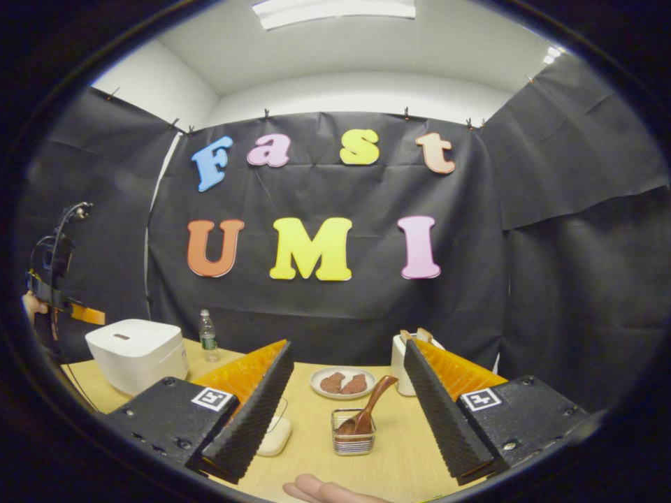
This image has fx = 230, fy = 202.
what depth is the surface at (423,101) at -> About 1.242 m
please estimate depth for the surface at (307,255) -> About 0.983 m
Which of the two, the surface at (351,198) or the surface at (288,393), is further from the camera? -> The surface at (351,198)
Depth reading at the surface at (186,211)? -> About 1.009 m
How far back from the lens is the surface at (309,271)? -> About 0.967 m
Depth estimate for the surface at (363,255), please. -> About 0.956 m
